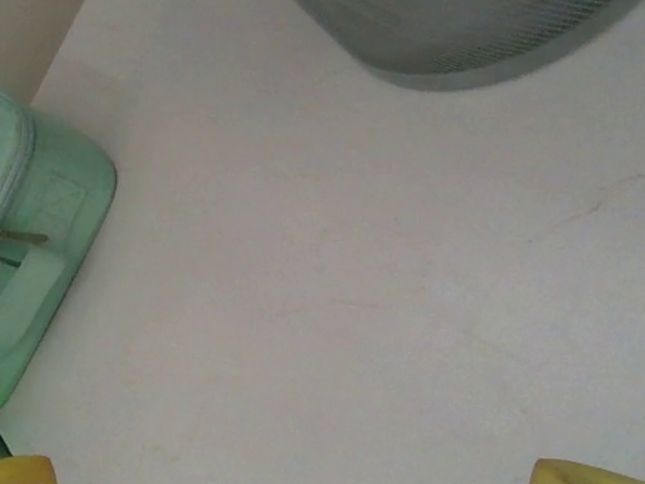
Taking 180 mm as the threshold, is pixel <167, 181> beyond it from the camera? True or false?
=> True.
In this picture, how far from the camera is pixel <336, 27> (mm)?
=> I'd estimate 311 mm.
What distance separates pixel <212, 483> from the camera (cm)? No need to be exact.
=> It's about 33 cm away.
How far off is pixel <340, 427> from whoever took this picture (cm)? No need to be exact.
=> Depth: 30 cm.
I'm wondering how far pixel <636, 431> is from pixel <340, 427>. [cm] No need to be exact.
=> ~13 cm
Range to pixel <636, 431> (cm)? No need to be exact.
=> Approximately 23 cm.
